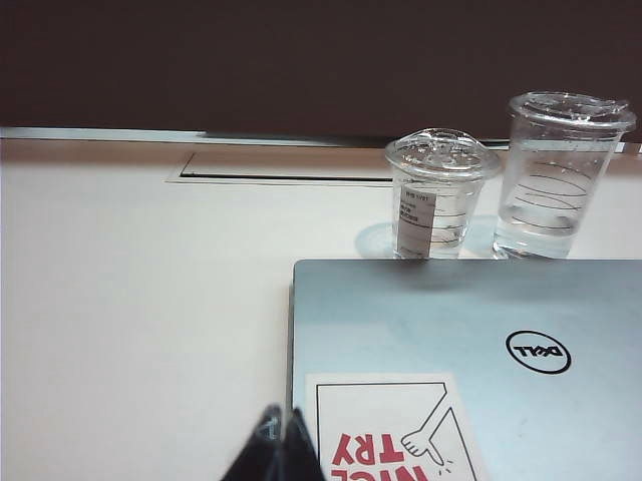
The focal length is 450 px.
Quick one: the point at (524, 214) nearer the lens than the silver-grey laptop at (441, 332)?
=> no
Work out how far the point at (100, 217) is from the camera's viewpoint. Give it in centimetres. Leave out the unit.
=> 48.3
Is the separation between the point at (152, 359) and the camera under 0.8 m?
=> yes
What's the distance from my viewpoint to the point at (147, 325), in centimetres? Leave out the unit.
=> 34.0
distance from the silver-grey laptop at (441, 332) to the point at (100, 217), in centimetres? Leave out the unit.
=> 37.1
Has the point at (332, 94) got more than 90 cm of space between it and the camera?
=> no
